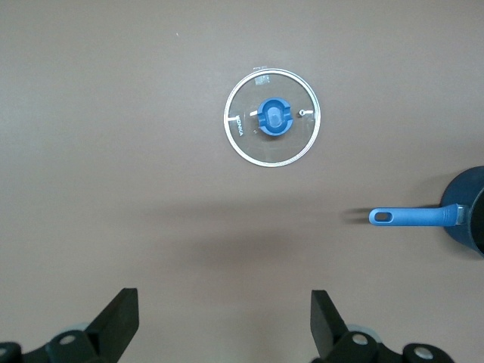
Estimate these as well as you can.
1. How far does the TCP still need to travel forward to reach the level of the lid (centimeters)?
Still 32.6 centimeters.
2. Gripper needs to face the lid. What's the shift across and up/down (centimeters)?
Move 5.7 centimeters to the right and 15.1 centimeters up to align with the lid.
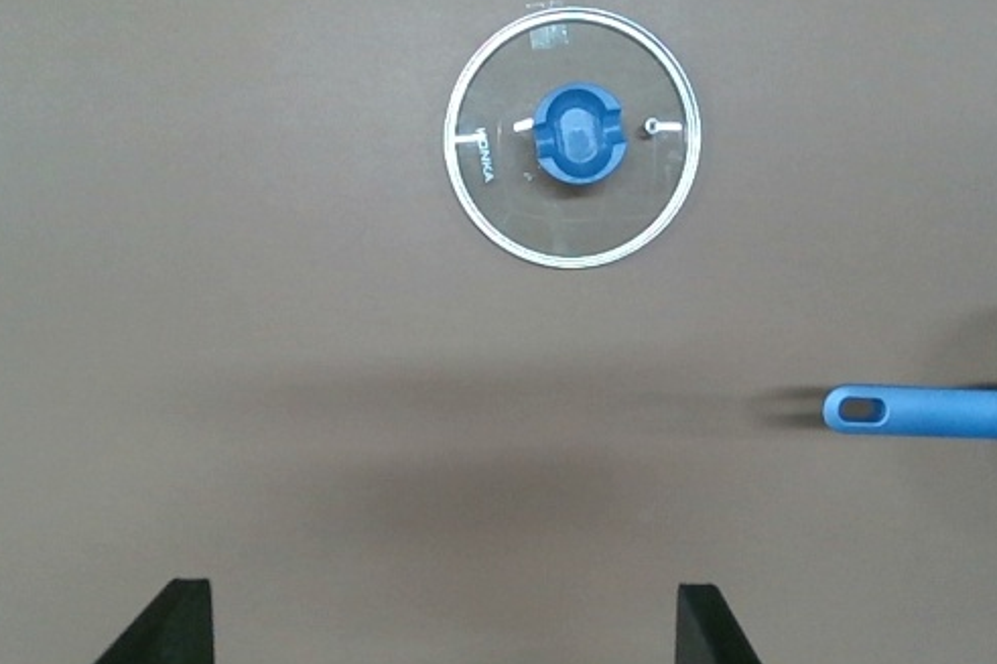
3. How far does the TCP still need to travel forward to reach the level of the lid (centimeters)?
Still 32.8 centimeters.
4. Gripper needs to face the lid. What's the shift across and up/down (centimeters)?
Move 5.3 centimeters to the right and 12.9 centimeters up to align with the lid.
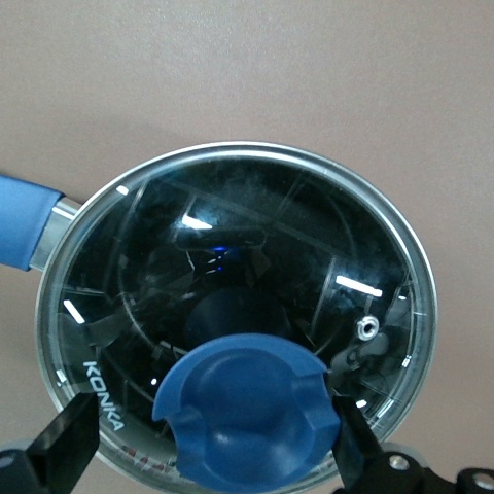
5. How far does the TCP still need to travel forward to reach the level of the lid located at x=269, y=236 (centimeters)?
Still 0.8 centimeters.
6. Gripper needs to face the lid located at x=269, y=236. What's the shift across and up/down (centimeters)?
Move 2.2 centimeters to the right and 6.8 centimeters up to align with the lid located at x=269, y=236.
